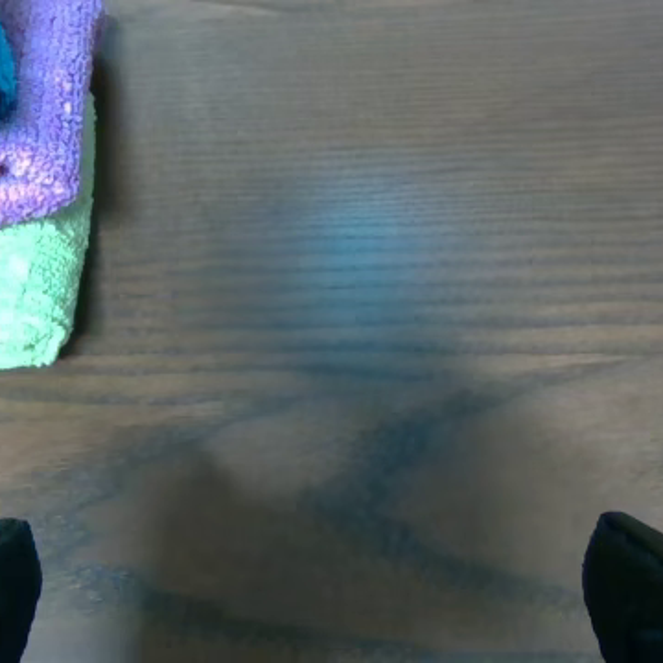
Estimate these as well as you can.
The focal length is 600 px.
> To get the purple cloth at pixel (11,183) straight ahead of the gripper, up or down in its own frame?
Up.
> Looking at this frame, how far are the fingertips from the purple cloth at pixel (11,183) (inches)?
5.3 inches.
